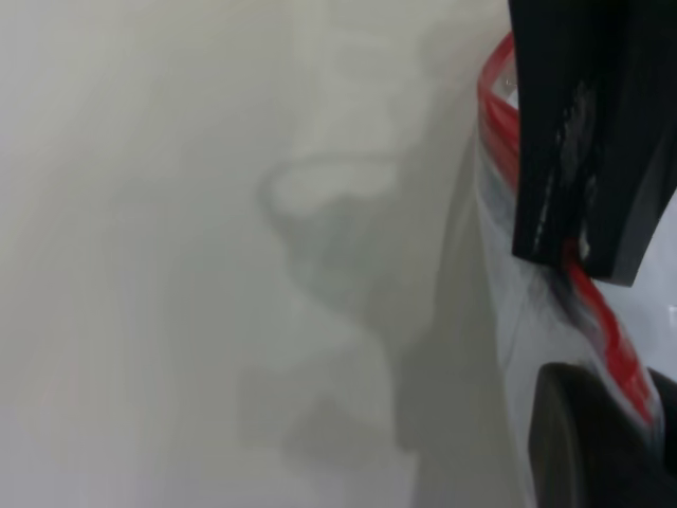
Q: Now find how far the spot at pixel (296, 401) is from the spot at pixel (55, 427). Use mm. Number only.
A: 94
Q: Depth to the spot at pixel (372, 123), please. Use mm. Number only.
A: 330
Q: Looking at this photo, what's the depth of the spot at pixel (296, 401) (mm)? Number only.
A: 259
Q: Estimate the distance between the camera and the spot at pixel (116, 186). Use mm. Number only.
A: 314
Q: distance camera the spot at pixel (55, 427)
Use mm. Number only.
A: 255
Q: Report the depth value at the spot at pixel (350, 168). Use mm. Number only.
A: 316
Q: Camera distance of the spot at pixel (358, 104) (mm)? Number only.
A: 338
